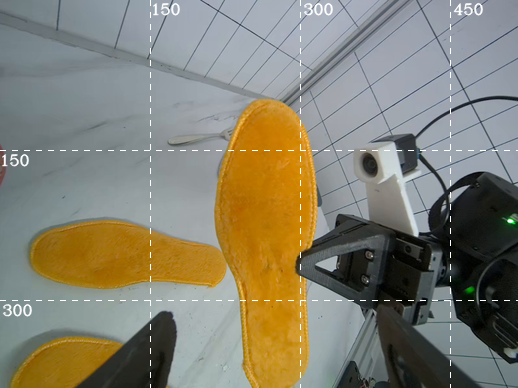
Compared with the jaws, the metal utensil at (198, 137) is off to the left.
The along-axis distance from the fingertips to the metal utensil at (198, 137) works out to 38.5 cm.
